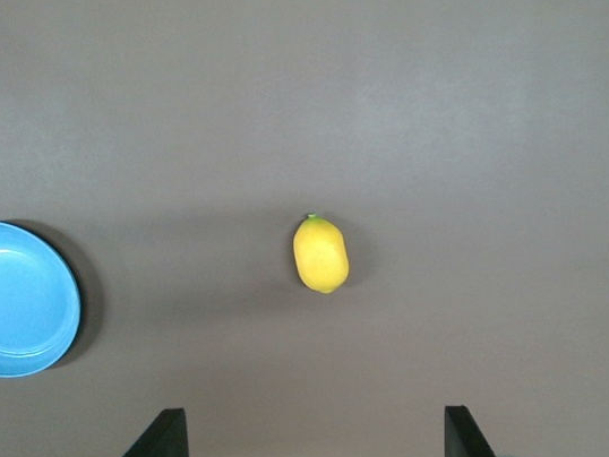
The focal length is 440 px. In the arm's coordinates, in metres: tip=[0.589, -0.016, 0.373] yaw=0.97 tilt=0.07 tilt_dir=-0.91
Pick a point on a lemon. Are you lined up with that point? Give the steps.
Lemon: at (318, 247)
Spot straight below the gripper: (339, 252)
Error right in the picture ≈ -0.023 m
Error up in the picture ≈ 0.007 m
Picture right, in the arm's axes = (cos(yaw), sin(yaw)) = (cos(0.97), sin(0.97)) = (0.565, 0.825)
Picture up, in the arm's axes = (-sin(yaw), cos(yaw)) = (-0.825, 0.565)
Move = error right × picture right + error up × picture up = -0.023 × (0.565, 0.825) + 0.007 × (-0.825, 0.565) = (-0.019, -0.015) m
Goal = tip + move = (0.589, -0.016) + (-0.019, -0.015) = (0.570, -0.031) m
Distance to move = √((-0.019)² + (-0.015)²) = 0.024 m
Lined up (within 0.02 m)? 0.024 ≥ 0.02, so no
